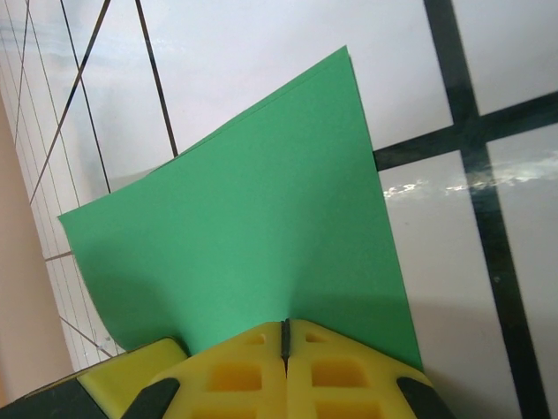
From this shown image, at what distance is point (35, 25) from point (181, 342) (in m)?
0.275

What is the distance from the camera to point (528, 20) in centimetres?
4.5

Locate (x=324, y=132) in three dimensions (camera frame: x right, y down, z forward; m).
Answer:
(0.010, -0.016, 0.073)

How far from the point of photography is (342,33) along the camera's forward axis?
0.216ft

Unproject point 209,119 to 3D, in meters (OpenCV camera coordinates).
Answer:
(-0.021, -0.027, 0.107)

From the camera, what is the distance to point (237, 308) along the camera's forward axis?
4.47 inches

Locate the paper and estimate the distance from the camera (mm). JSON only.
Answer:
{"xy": [253, 234], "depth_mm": 99}

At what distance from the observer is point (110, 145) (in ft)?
0.613

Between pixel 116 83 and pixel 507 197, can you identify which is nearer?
pixel 507 197

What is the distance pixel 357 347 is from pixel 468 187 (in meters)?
0.040

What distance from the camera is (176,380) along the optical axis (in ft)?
0.208

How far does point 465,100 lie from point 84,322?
1.474 ft

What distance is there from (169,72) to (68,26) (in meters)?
0.134

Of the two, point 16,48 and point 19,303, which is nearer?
point 16,48

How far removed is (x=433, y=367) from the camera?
6.5 centimetres

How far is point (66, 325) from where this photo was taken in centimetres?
54.4

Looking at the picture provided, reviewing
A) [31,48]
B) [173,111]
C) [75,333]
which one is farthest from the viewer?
[75,333]

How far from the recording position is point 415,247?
6.3 cm
